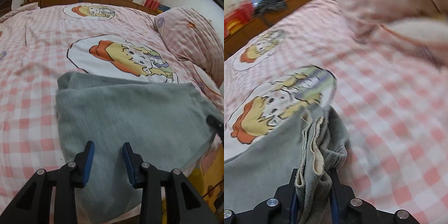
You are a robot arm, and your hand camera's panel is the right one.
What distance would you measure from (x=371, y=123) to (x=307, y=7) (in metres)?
0.916

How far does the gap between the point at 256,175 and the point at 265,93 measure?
253mm

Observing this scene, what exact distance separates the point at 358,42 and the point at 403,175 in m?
0.324

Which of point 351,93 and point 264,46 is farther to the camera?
point 264,46

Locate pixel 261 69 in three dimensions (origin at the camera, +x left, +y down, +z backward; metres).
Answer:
(0.289, -0.179, -0.553)

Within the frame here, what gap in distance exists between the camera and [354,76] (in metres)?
0.282

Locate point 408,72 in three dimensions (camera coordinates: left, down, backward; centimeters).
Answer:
(-12.5, -7.1, -24.1)

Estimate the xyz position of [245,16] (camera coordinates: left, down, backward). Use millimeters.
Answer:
(1285, -1531, -1734)

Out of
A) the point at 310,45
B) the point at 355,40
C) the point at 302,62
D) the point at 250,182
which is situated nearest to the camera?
the point at 250,182

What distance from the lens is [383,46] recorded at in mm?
311

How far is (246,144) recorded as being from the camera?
0.852 feet

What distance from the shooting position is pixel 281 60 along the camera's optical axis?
526 millimetres

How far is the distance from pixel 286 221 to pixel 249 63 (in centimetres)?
79.5

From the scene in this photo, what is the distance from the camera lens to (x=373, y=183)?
139 millimetres

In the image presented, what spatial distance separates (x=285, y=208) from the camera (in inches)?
2.65

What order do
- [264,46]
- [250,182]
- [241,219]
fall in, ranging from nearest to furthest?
[241,219], [250,182], [264,46]

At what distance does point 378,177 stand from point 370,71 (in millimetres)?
196

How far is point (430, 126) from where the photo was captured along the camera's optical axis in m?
0.164

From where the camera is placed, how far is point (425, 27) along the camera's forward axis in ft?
0.780

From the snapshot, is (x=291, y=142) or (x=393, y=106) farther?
(x=393, y=106)

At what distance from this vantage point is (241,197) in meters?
0.162

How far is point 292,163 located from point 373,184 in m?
0.091

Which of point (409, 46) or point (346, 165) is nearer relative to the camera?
point (346, 165)
